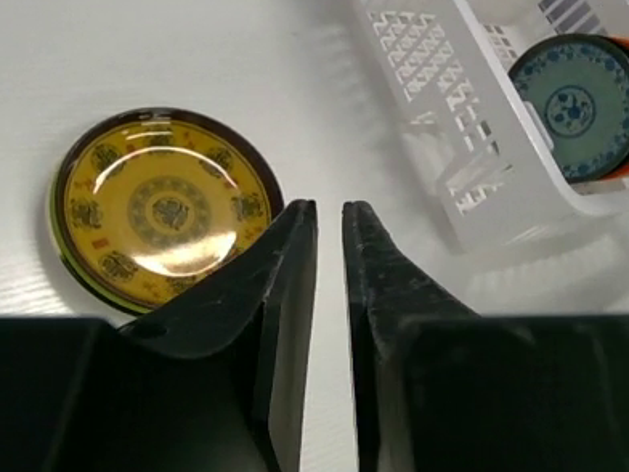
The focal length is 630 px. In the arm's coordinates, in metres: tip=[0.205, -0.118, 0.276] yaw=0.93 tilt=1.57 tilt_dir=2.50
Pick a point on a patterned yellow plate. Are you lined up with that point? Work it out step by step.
Patterned yellow plate: pixel (162, 193)
Going straight down, the gripper lands at: (94, 454)
Offset right in the picture ≈ 0.003 m
Offset up in the picture ≈ 0.163 m
Picture right, in the arm's axes = (cos(yaw), sin(yaw)) = (cos(0.93), sin(0.93)) = (0.598, 0.802)
Picture up, in the arm's axes = (-sin(yaw), cos(yaw)) = (-0.802, 0.598)
Move = offset right × picture right + offset up × picture up = 0.003 × (0.598, 0.802) + 0.163 × (-0.802, 0.598) = (-0.129, 0.100) m
Goal = tip + move = (0.205, -0.118) + (-0.129, 0.100) = (0.076, -0.018) m
Distance to move = √((-0.129)² + 0.100²) = 0.163 m
Lined up (within 0.02 m)? 0.163 ≥ 0.02, so no
